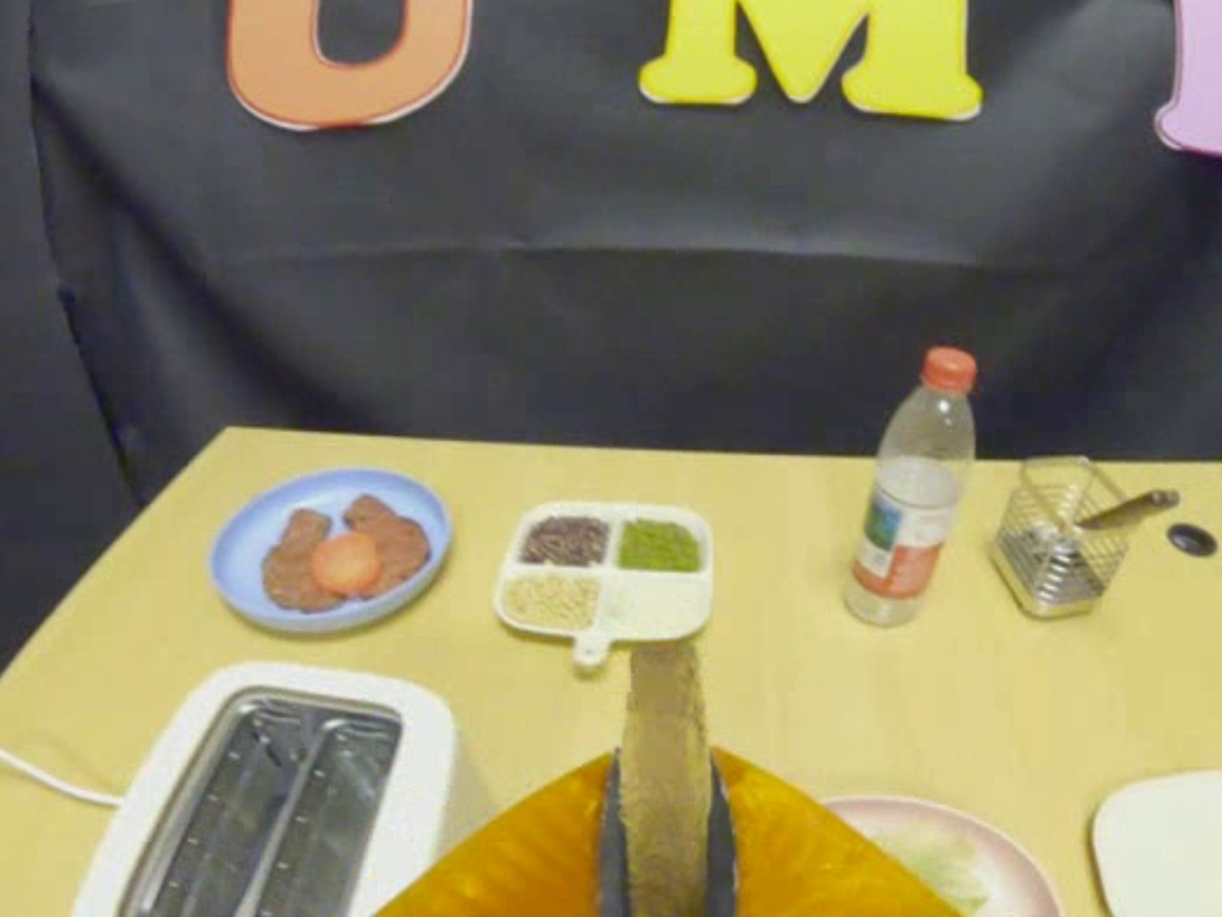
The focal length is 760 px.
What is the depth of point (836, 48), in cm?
67.5
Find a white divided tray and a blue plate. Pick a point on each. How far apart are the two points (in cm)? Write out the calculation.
White divided tray: pixel (603, 575), depth ≈ 56.4 cm
Blue plate: pixel (334, 552), depth ≈ 53.7 cm
Gap across the image ≈ 21.4 cm
Depth gap = 56.4 − 53.7 = 2.7 cm
Total distance = √(gap across the image² + depth gap²) = √(21.4² + 2.7²) = 21.6 cm
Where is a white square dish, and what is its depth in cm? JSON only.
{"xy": [1192, 852], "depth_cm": 31.1}
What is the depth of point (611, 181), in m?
0.74
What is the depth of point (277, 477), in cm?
67.4
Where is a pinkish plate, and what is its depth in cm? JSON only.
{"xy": [1014, 866], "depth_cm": 30.9}
